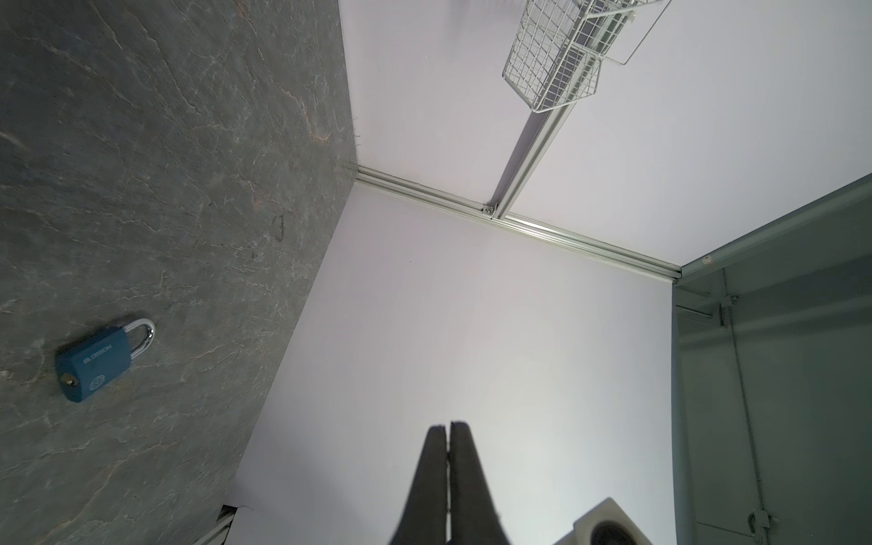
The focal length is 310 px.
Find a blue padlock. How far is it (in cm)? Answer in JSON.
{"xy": [89, 364], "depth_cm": 20.9}
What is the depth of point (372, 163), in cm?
80.4
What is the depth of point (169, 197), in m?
0.253
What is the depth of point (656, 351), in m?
0.826
